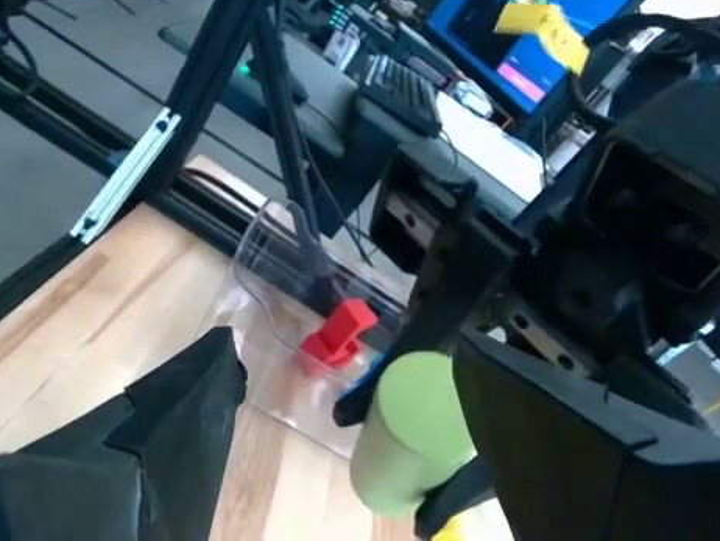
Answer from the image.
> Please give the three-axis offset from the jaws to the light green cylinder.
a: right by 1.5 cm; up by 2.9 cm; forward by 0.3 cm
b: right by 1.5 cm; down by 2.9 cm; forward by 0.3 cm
b
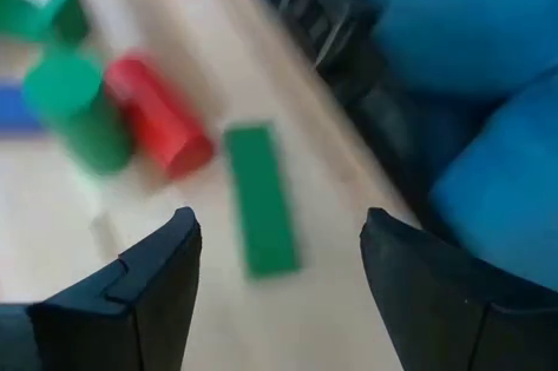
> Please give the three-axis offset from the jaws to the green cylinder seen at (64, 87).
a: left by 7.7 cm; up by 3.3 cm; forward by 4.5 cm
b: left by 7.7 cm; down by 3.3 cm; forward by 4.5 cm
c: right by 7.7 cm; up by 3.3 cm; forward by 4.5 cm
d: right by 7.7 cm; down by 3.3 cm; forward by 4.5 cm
a
